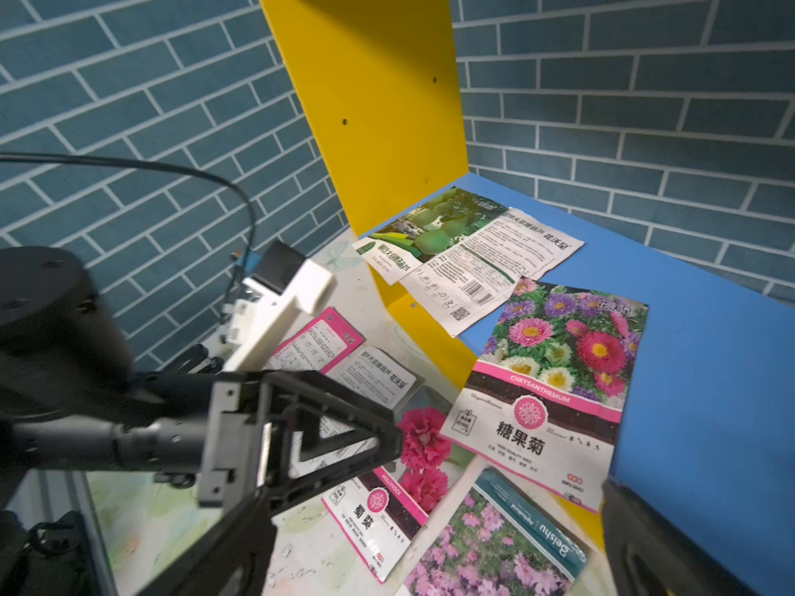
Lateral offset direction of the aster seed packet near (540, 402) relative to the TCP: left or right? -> Right
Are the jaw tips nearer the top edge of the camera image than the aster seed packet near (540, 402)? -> No
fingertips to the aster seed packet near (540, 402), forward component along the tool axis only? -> Approximately 13.7 centimeters
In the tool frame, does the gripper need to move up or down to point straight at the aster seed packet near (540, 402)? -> Down
